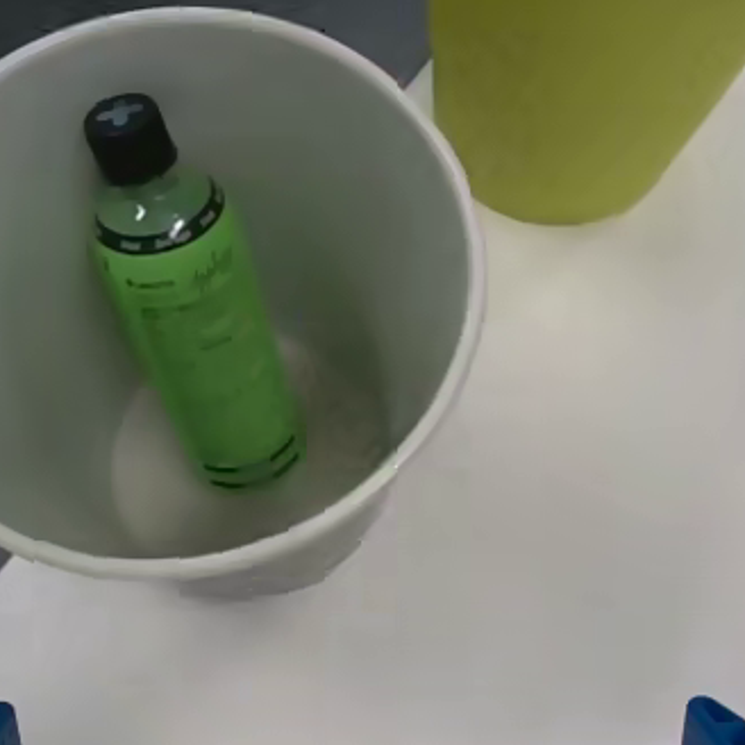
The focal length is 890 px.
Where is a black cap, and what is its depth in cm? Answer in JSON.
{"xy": [123, 137], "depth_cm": 32.8}
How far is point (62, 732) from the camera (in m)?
0.469
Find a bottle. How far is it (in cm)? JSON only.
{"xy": [180, 273], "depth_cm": 35.8}
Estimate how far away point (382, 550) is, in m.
0.497
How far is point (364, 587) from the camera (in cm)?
49.1
